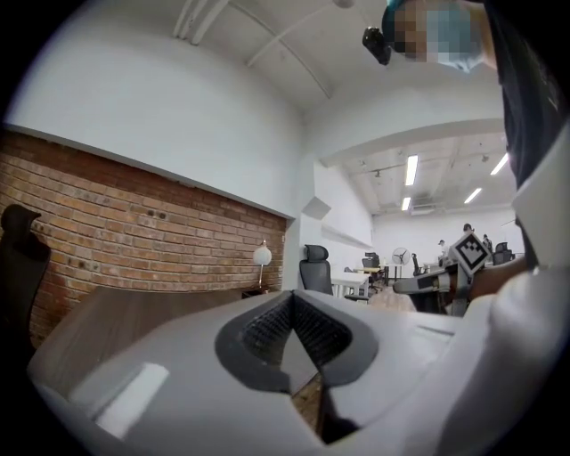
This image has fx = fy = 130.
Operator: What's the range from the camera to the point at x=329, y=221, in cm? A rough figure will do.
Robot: Somewhere near 193 cm.
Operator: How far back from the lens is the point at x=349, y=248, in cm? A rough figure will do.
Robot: Close to 314 cm.
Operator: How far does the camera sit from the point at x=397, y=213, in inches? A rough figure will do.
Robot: I'd say 182 in.
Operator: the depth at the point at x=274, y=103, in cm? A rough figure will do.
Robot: 127 cm from the camera.
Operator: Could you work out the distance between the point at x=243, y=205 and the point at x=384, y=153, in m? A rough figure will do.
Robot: My estimate is 3.04 m.
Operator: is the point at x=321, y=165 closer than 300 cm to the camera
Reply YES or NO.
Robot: YES.
